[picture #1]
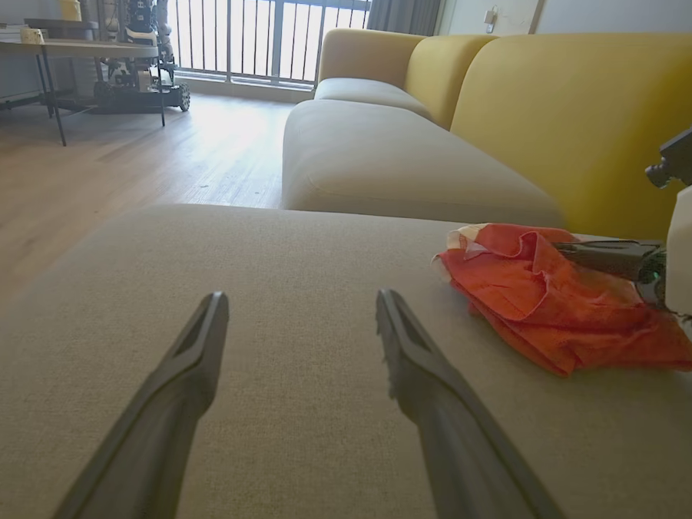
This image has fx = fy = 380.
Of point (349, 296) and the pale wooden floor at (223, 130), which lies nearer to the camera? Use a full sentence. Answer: Checking point (349, 296) against the pale wooden floor at (223, 130), the one with less depth is point (349, 296).
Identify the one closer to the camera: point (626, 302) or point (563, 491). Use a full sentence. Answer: When point (626, 302) and point (563, 491) are compared by distance to the camera, the closer is point (563, 491).
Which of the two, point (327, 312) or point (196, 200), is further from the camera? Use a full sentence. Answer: Seen from the camera, of point (327, 312) and point (196, 200) the further one is point (196, 200).
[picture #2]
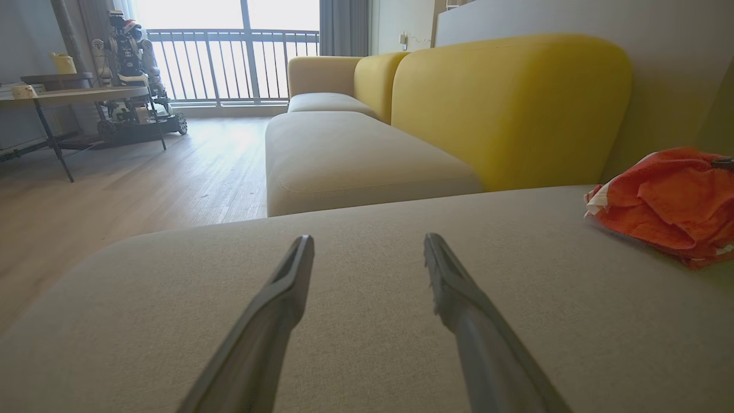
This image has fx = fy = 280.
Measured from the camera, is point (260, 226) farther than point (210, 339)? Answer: Yes
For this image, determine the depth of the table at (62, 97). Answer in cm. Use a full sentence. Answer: Seen from the camera, the table at (62, 97) lies at a depth of 146.2cm.
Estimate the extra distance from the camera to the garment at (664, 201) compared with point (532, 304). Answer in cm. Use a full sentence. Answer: How much farther the garment at (664, 201) is than point (532, 304) from the camera: 8.0cm.
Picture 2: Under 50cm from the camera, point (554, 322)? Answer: Yes
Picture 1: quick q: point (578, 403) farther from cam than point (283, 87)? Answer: No
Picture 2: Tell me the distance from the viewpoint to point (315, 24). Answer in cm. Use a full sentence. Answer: Relative to the camera, point (315, 24) sits at a depth of 347.6cm.
